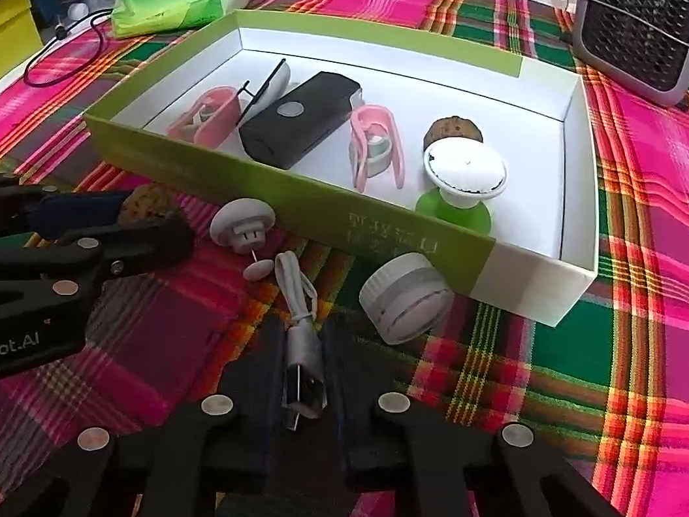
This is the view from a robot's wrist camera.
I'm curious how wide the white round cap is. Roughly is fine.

About 0.03 m.

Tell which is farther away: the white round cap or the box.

Looks like the box.

